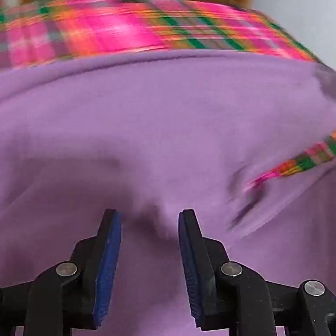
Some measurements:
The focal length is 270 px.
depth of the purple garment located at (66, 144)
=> 7.4 in
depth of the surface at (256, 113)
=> 11.1 in
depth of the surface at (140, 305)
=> 5.8 in
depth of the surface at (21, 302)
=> 2.5 in
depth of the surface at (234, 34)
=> 16.6 in
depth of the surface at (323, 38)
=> 36.3 in
